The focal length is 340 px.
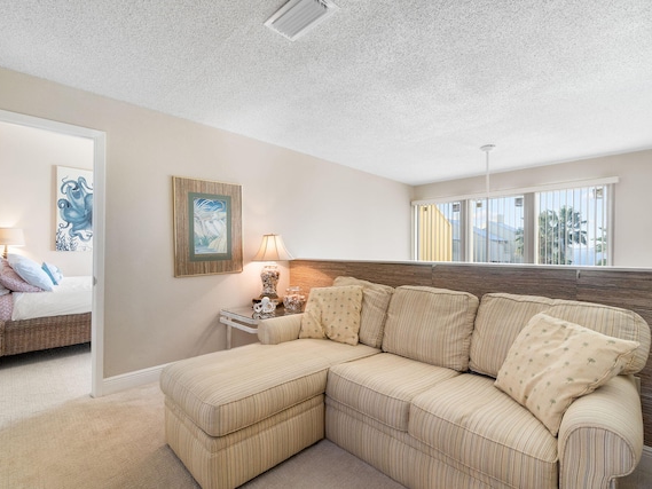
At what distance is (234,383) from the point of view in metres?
1.71

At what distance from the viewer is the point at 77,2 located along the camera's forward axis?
1.60 m

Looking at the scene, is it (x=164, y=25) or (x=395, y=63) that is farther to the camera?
(x=395, y=63)

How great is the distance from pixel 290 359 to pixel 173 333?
4.77 feet

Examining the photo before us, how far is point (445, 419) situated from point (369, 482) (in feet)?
1.85

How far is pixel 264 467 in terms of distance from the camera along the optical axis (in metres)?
1.71

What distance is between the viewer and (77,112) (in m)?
2.47

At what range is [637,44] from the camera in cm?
189

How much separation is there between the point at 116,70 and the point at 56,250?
12.2 ft

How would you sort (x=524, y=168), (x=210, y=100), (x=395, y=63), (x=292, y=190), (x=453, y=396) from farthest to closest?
1. (x=524, y=168)
2. (x=292, y=190)
3. (x=210, y=100)
4. (x=395, y=63)
5. (x=453, y=396)

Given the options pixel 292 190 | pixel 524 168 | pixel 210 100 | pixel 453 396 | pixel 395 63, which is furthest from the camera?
pixel 524 168

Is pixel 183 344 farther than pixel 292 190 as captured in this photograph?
No

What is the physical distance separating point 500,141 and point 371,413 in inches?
125

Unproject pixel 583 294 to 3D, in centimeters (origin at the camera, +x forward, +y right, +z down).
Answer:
(195, 148, 29)

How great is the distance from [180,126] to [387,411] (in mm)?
2839

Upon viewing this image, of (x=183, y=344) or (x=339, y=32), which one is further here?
(x=183, y=344)

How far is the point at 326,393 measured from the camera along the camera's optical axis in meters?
2.01

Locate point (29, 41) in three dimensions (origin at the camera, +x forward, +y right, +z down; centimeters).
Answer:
(191, -171, -117)

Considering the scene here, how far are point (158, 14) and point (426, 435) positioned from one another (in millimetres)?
2407

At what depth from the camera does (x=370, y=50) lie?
6.52 feet

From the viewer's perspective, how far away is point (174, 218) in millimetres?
2977

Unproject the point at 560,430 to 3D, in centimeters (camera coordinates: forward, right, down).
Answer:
(126, 88, 69)

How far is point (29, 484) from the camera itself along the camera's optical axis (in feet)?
5.32
